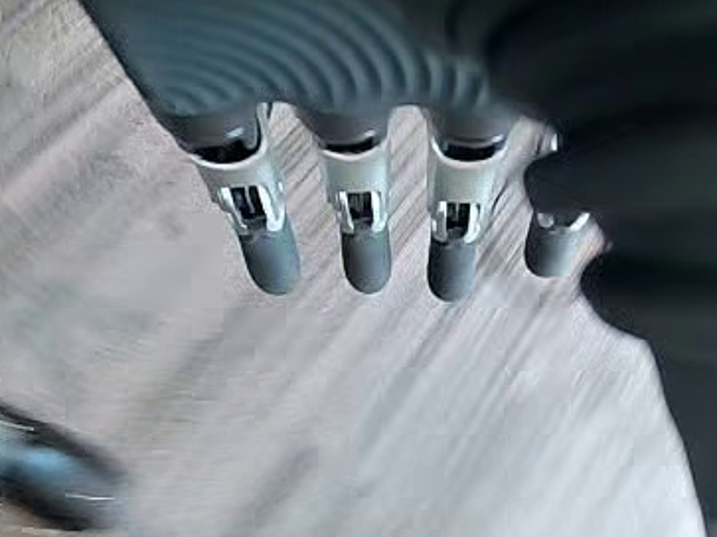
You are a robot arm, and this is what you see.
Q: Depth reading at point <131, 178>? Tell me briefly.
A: By my estimate, point <131, 178> is 57.4 cm from the camera.
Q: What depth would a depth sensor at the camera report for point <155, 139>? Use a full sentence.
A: From where the picture was taken, point <155, 139> is about 58.9 cm away.
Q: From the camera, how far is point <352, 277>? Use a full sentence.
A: From where the picture was taken, point <352, 277> is about 19.6 cm away.
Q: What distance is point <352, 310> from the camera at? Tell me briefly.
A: The distance from the camera to point <352, 310> is 63.4 cm.
